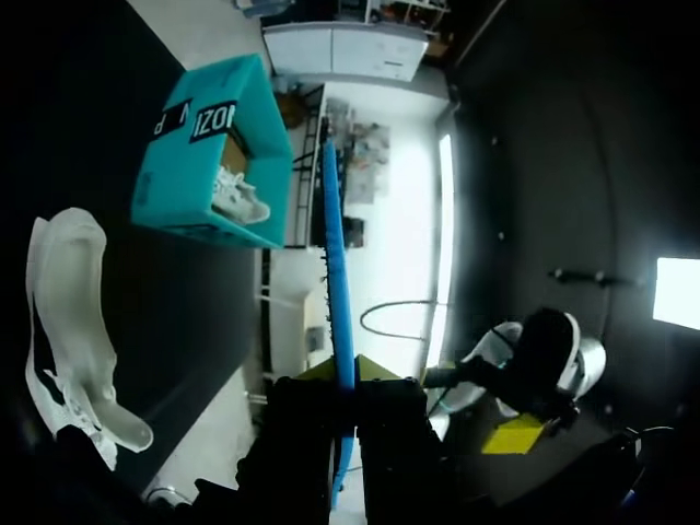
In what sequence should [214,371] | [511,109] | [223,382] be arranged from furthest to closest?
[511,109] > [223,382] > [214,371]

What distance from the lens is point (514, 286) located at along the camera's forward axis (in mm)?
2409

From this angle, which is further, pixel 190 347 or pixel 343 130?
pixel 343 130

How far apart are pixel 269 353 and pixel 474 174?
4020mm

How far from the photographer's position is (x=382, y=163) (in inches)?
120.36

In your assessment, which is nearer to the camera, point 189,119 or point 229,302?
point 189,119

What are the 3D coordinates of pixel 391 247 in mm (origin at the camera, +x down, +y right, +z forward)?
(-292, 540, 3110)

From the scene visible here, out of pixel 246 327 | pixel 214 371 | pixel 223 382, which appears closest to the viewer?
pixel 214 371

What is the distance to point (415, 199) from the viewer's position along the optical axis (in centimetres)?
313.0

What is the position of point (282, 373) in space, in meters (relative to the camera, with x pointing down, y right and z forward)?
(1.590, -1.043, 3.159)

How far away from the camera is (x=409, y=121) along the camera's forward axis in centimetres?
308.5

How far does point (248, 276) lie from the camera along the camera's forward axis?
75.2 cm

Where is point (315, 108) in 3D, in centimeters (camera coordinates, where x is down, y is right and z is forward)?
(-245.8, -54.8, 289.4)

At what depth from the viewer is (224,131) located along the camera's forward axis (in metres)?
0.22

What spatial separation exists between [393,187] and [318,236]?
1.32 meters

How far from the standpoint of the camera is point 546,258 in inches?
73.79

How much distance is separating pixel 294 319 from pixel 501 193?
344.3 centimetres

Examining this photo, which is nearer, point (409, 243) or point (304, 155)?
point (304, 155)

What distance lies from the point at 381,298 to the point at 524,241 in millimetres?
2070

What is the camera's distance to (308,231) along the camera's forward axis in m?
2.59

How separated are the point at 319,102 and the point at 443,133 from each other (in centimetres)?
195.7

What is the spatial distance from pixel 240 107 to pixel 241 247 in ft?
1.42

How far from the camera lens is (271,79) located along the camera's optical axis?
6.892 feet
